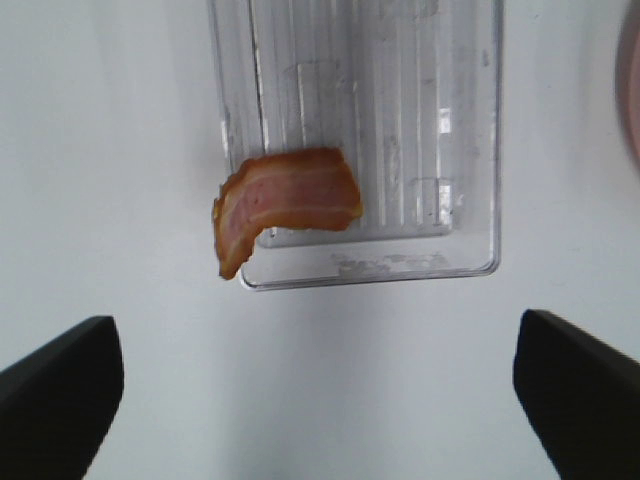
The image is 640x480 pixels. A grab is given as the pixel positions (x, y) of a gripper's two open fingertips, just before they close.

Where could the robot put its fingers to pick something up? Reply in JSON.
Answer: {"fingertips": [[278, 261], [427, 259]]}

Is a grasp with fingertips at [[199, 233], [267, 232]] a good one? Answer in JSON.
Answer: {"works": true}

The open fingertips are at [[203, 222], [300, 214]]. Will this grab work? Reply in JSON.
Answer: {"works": true}

